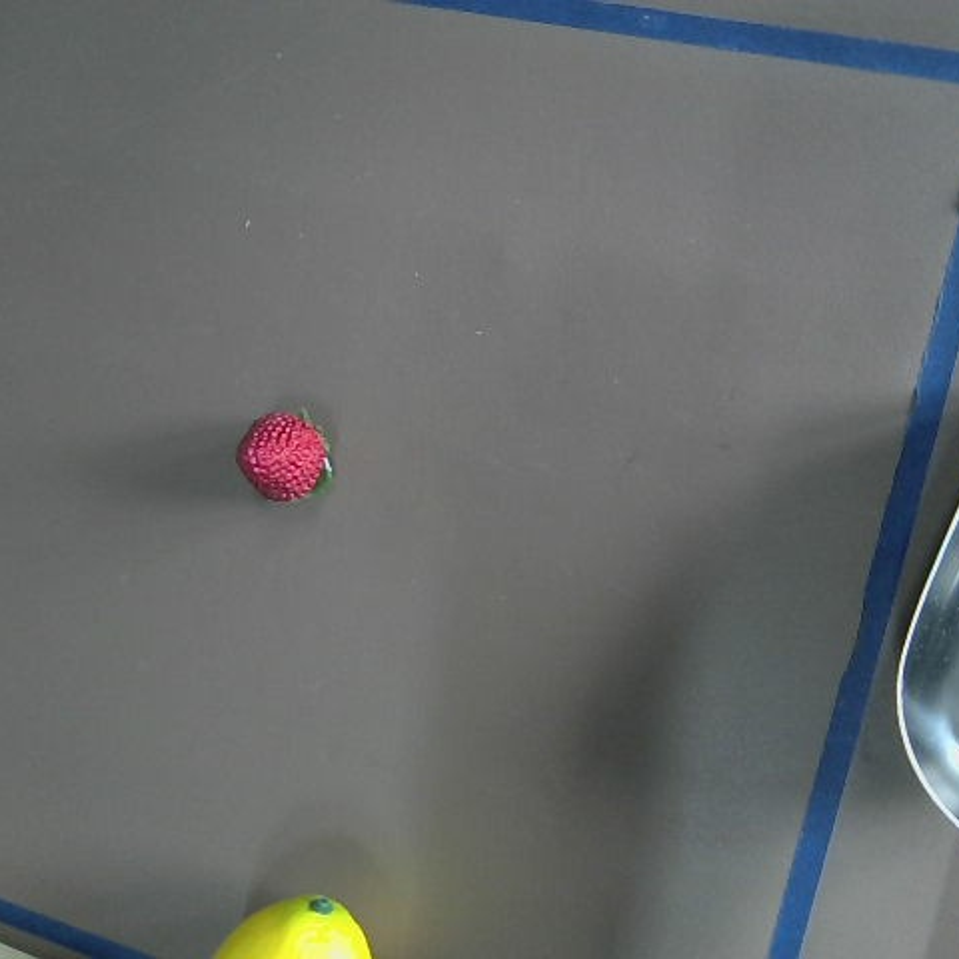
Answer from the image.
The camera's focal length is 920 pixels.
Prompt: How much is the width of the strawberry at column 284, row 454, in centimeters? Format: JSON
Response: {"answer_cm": 3.1}

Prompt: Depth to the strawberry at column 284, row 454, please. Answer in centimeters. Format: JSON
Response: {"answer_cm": 32.9}

